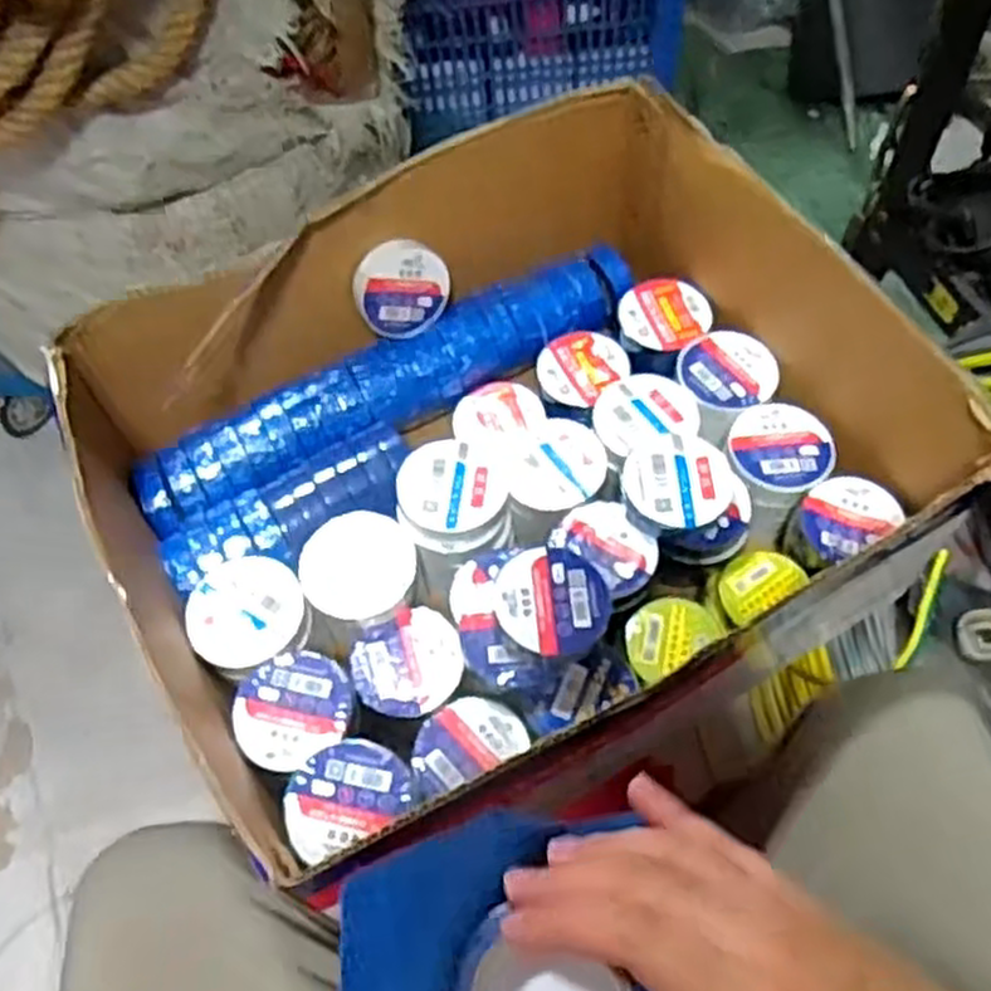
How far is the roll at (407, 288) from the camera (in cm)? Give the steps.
Edges: (401, 238), (401, 339)
Physical size: about 7.2 cm
Apparent size = 339 - 238 = 101 px
Focal length: about 960 px
Depth = focal length * physical size / apparent size = 960 * 7.2 / 101 = 68.4 cm
